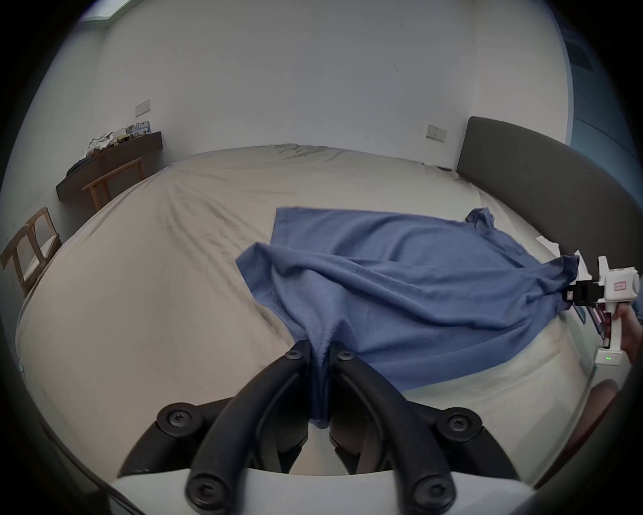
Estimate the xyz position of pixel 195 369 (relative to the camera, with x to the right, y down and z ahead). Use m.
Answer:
(-0.137, 0.120, 0.154)

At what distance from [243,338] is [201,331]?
2.25 inches

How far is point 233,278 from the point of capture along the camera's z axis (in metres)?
0.248

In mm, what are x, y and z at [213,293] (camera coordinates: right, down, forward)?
(-148, 48, 230)

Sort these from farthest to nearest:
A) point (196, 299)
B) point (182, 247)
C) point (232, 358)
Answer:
point (182, 247), point (196, 299), point (232, 358)

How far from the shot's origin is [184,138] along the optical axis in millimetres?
882

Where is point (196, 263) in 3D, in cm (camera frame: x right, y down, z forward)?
(-20.6, 0.8, 26.9)

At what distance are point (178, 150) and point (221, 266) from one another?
1287mm

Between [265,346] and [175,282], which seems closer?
[265,346]

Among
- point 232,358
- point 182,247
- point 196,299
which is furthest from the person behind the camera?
point 182,247

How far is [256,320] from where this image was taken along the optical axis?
0.681 ft

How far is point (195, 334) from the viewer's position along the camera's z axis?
0.603 ft

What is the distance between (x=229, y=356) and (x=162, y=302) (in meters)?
0.143

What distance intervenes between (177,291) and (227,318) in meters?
0.101

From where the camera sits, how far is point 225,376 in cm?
15.4

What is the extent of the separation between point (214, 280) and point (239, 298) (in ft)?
0.185

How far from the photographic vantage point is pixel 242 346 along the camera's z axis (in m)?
0.183

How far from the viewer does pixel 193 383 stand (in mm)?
142

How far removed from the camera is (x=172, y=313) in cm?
19.9

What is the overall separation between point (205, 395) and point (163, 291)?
6.86 inches

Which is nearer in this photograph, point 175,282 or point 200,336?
point 200,336

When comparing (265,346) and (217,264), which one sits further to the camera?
(217,264)

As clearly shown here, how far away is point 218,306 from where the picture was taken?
8.52 inches
